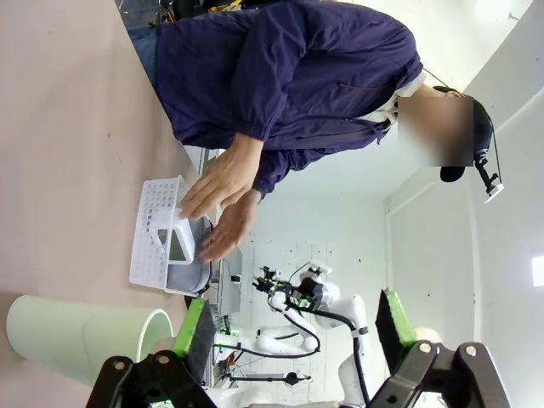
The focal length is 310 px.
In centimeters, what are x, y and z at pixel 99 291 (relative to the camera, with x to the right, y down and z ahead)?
(-26.4, 10.7, 39.2)

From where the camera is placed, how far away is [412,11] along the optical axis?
171.3cm

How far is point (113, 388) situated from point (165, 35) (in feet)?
2.435

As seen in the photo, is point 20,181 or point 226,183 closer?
point 20,181

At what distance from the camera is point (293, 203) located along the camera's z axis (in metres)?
3.975

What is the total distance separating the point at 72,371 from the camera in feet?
0.635

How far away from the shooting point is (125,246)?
488mm

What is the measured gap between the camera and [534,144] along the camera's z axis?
1528mm

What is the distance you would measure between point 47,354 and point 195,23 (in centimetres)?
69.0

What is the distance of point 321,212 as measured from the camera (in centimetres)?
393.9

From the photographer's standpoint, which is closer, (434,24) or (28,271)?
(28,271)

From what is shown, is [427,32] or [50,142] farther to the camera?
[427,32]

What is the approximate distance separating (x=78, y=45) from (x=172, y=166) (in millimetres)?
451

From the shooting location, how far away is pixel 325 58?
2.043 feet

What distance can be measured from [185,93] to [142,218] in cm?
32.4

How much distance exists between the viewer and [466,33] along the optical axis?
172.5cm

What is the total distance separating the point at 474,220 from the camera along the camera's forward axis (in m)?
2.211

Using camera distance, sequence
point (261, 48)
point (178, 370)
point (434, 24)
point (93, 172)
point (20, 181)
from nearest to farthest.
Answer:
point (178, 370) < point (20, 181) < point (93, 172) < point (261, 48) < point (434, 24)

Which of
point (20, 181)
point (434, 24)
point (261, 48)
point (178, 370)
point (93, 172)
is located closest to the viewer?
point (178, 370)

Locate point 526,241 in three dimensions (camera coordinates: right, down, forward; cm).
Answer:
(167.5, 15.0, 159.0)

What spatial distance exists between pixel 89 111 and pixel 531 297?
2.305 meters

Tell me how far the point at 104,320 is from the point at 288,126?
0.659 meters

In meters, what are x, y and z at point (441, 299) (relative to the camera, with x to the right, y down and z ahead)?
(1.528, 0.749, 2.532)
